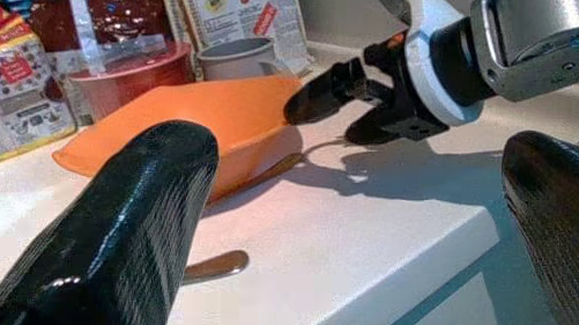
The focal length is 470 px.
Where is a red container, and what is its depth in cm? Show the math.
Position in the image: (132, 78)
Endpoints: (86, 96), (186, 65)
Span in pixels = √((186 − 86)² + (96 − 65)²) = 105 px
Real span ≈ 10.4 cm
Depth = focal length × real span ÷ span in pixels = 470 × 10.4 ÷ 105 = 46.6 cm
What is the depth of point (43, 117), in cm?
52.9
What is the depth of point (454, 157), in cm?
35.8
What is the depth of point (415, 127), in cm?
28.2
